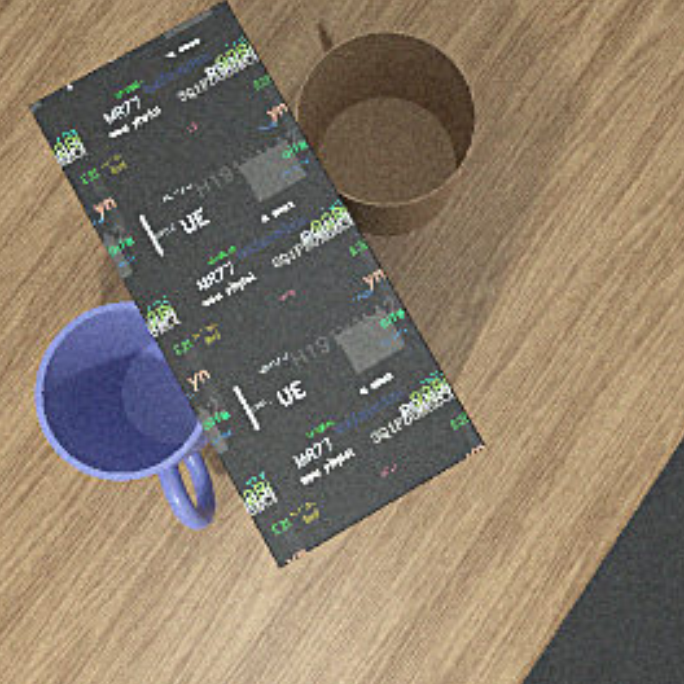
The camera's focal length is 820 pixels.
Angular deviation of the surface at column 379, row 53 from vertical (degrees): 0 deg
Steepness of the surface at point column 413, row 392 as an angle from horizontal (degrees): 0 deg
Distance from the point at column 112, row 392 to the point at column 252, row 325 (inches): 9.6 inches
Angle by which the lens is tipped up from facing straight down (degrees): 4 deg
